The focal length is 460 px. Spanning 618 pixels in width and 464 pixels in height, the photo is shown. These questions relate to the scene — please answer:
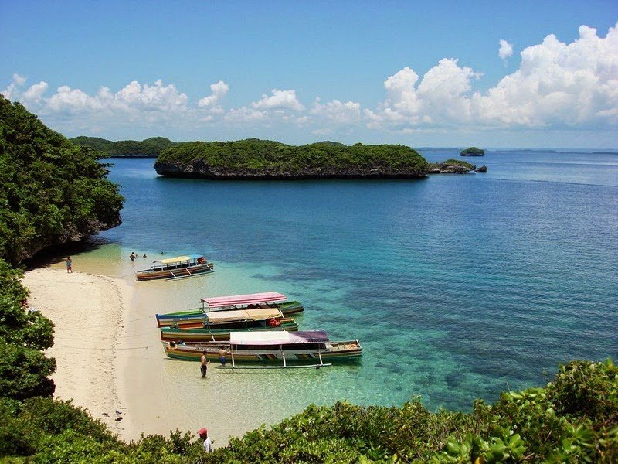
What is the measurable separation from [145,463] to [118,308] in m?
21.8

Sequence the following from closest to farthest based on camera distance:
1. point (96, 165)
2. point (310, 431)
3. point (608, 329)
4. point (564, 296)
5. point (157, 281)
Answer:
1. point (310, 431)
2. point (608, 329)
3. point (564, 296)
4. point (157, 281)
5. point (96, 165)

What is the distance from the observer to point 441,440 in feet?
31.3

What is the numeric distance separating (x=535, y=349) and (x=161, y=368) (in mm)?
19259

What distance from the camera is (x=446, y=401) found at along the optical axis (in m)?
19.8

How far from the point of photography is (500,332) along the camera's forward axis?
26219 millimetres

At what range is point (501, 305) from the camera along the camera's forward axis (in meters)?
30.0

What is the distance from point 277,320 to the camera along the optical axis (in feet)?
89.2

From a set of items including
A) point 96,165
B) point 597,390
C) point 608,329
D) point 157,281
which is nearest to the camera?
point 597,390

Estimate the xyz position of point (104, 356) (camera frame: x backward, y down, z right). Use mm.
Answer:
(-23312, 6329, -10365)

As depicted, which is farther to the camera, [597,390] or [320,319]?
[320,319]

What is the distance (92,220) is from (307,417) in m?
39.2

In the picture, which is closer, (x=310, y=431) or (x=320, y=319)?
(x=310, y=431)

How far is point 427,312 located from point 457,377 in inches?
307

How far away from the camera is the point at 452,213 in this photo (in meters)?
67.8

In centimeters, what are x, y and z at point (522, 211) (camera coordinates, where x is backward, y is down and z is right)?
(-6938, -309, 3224)

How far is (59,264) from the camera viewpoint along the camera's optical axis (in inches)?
1543

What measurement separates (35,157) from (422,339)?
119 feet

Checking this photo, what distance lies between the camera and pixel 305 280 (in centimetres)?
3666

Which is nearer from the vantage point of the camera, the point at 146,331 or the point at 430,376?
the point at 430,376

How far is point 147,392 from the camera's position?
20297mm

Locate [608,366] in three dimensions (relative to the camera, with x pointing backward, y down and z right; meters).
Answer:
(-8.61, 2.51, 5.61)

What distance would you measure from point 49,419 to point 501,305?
26256 millimetres
